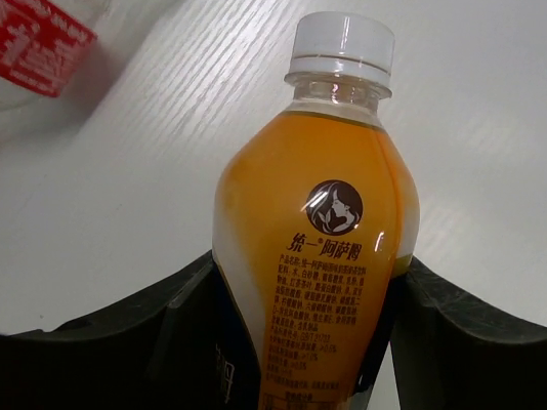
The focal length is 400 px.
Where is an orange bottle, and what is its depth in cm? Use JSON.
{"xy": [317, 209], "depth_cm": 9.5}
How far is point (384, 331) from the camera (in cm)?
10.8
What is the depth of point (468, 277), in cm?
19.9
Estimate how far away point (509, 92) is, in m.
0.20
